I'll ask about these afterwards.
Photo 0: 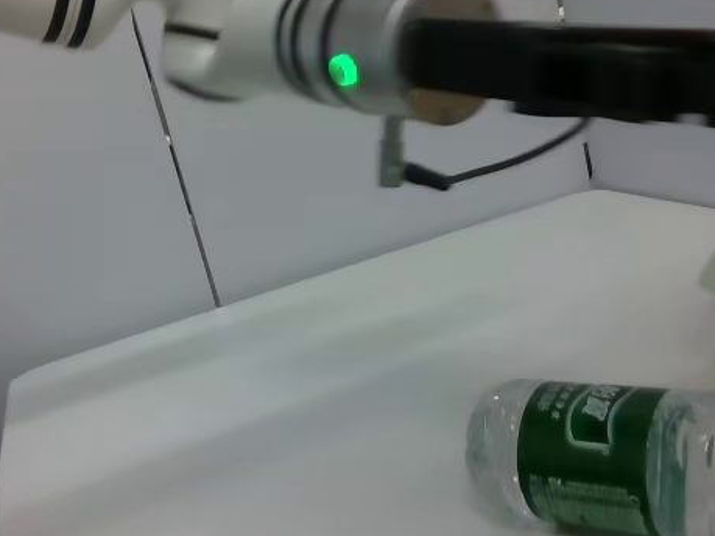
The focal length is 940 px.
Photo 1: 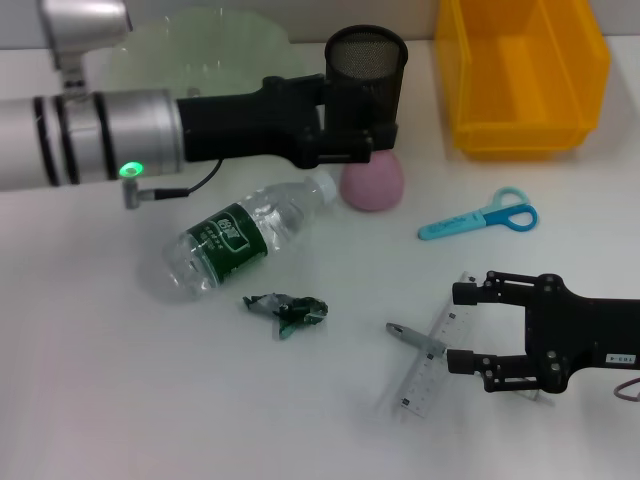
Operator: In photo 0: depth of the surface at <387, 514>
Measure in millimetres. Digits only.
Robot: 457
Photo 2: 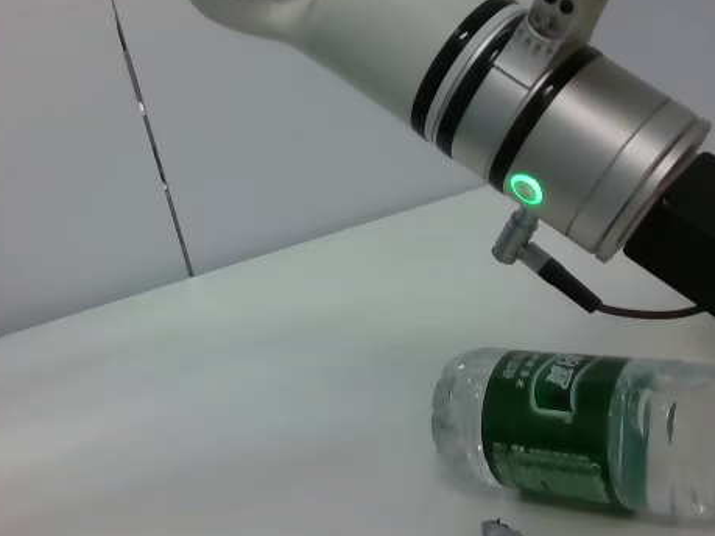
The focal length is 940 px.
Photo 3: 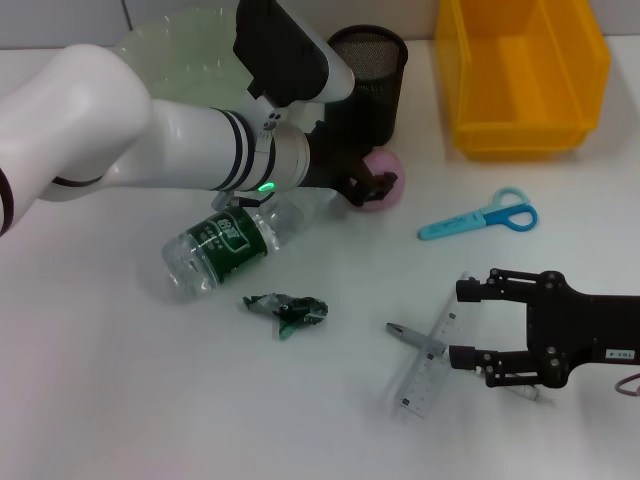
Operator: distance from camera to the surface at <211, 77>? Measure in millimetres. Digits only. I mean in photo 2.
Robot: 849
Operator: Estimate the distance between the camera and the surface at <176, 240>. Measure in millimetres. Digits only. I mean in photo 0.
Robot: 868
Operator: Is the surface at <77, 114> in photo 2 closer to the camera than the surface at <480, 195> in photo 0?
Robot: Yes.
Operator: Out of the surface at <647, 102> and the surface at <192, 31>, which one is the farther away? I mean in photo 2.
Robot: surface at <192, 31>
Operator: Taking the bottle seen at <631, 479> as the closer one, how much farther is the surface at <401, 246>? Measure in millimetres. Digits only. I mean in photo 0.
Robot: 570
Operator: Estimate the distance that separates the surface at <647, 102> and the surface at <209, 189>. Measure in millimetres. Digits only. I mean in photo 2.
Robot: 586
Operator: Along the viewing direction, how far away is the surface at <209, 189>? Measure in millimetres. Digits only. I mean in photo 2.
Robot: 873
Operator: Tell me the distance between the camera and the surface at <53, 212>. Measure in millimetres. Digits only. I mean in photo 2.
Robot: 834
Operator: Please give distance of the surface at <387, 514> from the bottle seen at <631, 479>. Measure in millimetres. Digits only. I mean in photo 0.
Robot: 134
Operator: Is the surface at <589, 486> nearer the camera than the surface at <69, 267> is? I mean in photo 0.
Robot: Yes.
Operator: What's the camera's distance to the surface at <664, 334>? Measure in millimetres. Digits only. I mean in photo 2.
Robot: 543
